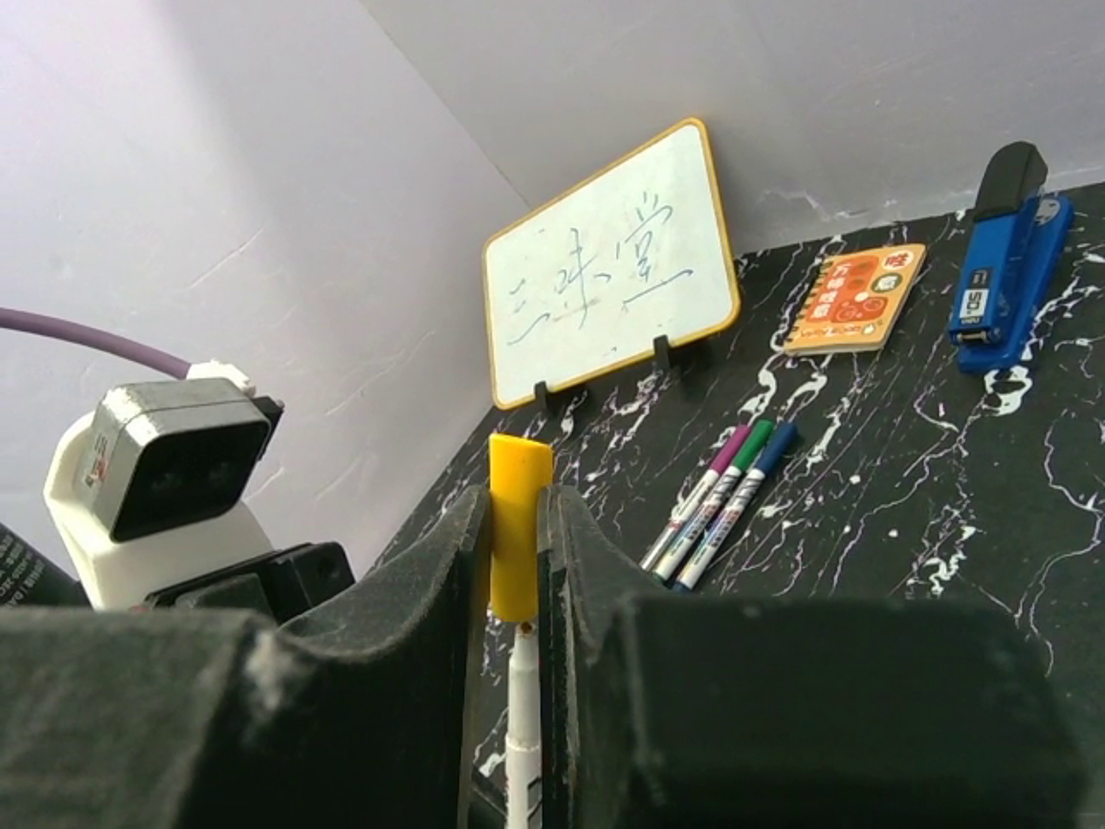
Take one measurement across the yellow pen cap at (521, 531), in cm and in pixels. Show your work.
Real size ≈ 4.0 cm
Edges: (521, 437), (521, 620)
Apparent size = 620 - 437 = 183 px
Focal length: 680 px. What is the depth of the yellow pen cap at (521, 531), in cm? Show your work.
Depth = focal length * real size / apparent size = 680 * 4.0 / 183 = 14.9 cm
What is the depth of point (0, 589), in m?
0.21
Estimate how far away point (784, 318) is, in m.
0.57
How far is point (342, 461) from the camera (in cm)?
76.7
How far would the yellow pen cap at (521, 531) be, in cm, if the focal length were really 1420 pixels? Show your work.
Depth = focal length * real size / apparent size = 1420 * 4.0 / 183 = 31.0 cm
